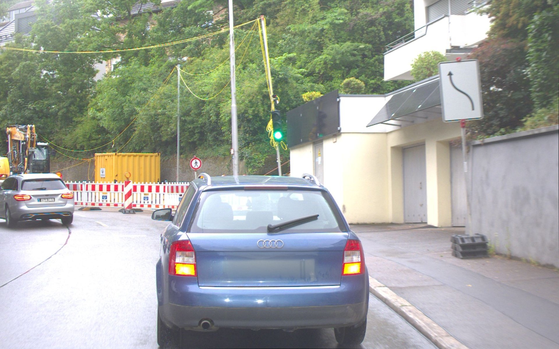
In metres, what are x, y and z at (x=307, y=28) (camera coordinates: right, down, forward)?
(1.18, -5.60, 39.36)

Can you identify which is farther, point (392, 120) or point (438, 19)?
point (438, 19)

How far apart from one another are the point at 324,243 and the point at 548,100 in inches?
349

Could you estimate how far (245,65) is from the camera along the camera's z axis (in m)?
40.9

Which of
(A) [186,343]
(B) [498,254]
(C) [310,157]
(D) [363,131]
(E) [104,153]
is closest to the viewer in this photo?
(A) [186,343]

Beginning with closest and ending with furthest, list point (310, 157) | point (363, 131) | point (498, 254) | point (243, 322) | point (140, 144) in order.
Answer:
point (243, 322) < point (498, 254) < point (363, 131) < point (310, 157) < point (140, 144)

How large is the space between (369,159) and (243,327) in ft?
63.8

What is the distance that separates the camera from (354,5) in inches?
1588

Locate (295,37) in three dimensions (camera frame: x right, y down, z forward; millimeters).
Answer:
(736, -5351, 40151)

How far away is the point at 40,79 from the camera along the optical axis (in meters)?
58.2

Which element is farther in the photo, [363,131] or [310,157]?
[310,157]

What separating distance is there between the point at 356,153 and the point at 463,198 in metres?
3.98

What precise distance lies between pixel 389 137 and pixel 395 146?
0.31m

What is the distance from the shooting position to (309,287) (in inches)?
281

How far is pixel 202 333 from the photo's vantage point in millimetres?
7085

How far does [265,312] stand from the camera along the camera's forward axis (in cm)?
705

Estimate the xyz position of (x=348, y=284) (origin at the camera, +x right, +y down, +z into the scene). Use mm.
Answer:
(518, 826, 7287)

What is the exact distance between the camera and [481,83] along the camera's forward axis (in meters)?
14.9

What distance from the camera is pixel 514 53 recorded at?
617 inches

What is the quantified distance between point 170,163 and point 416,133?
897 inches

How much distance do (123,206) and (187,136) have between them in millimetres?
5947

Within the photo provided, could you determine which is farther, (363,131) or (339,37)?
(339,37)

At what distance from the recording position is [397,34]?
128ft
